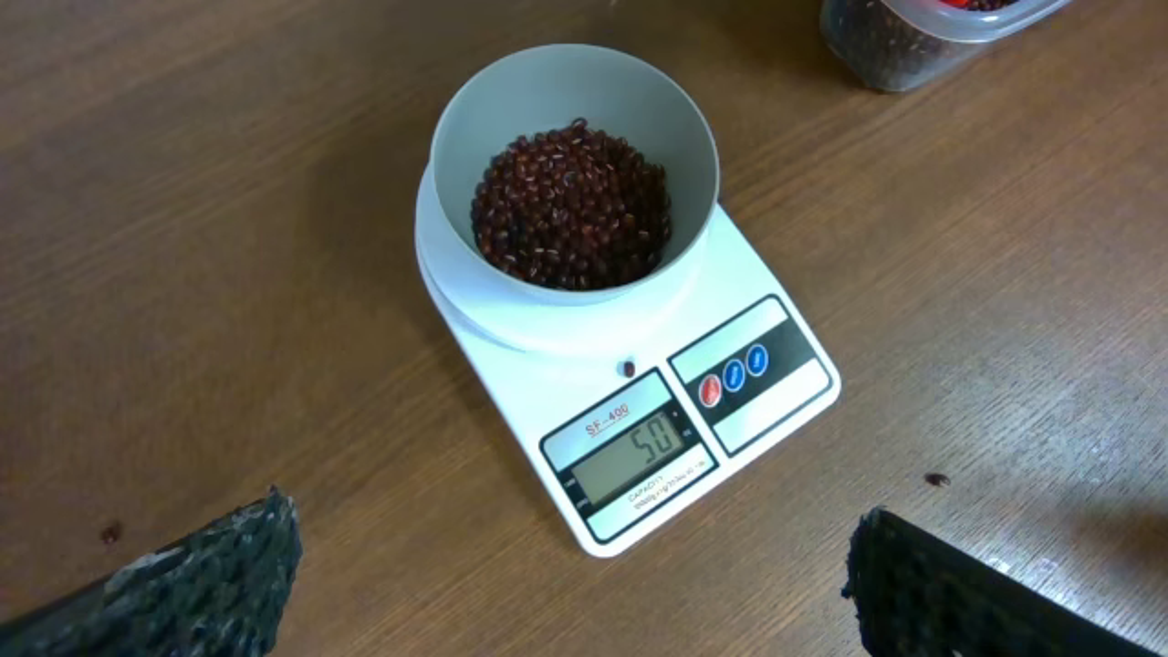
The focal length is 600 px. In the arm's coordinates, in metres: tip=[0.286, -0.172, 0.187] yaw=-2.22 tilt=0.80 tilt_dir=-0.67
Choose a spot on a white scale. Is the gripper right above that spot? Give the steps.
White scale: pixel (634, 440)
Where the gripper would land: (568, 540)
Offset right in the picture ~ 0.030 m
Offset up in the picture ~ 0.044 m
Picture right, in the arm's axes = (cos(yaw), sin(yaw)) = (cos(-2.22), sin(-2.22)) = (-0.605, -0.797)
Picture up, in the arm's axes = (-sin(yaw), cos(yaw)) = (0.797, -0.605)
Move = offset right * picture right + offset up * picture up = 0.030 * (-0.605, -0.797) + 0.044 * (0.797, -0.605) = (0.017, -0.051) m
New position = tip + move = (0.286, -0.172) + (0.017, -0.051) = (0.303, -0.223) m
Distance to move = sqrt(0.017**2 + (-0.051)**2) = 0.054 m
Lined up (within 0.02 m)? 0.054 >= 0.02, so no
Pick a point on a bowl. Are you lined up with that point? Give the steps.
Bowl: pixel (550, 84)
Where the gripper would land: (568, 540)
Offset right in the picture ~ -0.013 m
Offset up in the picture ~ 0.200 m
Picture right, in the arm's axes = (cos(yaw), sin(yaw)) = (cos(-2.22), sin(-2.22)) = (-0.605, -0.797)
Picture up, in the arm's axes = (-sin(yaw), cos(yaw)) = (0.797, -0.605)
Move = offset right * picture right + offset up * picture up = -0.013 * (-0.605, -0.797) + 0.200 * (0.797, -0.605) = (0.167, -0.111) m
New position = tip + move = (0.286, -0.172) + (0.167, -0.111) = (0.453, -0.283) m
Distance to move = sqrt(0.167**2 + (-0.111)**2) = 0.201 m
Lined up (within 0.02 m)? 0.201 >= 0.02, so no
